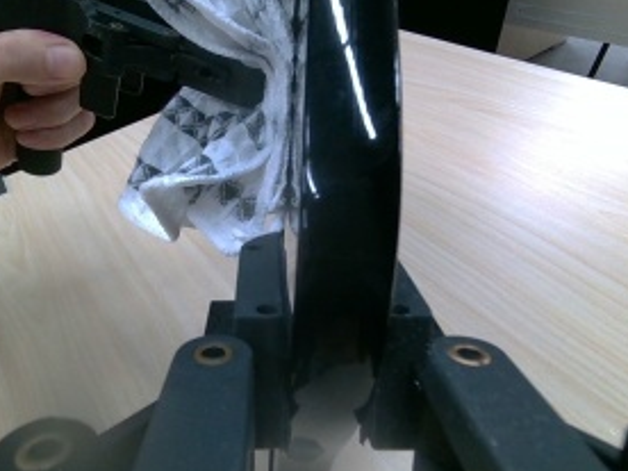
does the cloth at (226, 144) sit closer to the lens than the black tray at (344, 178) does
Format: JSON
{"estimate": false}
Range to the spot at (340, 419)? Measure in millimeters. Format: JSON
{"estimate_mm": 80}
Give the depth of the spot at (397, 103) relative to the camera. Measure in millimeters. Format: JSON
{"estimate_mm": 66}
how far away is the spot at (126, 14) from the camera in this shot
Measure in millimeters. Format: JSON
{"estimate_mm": 204}
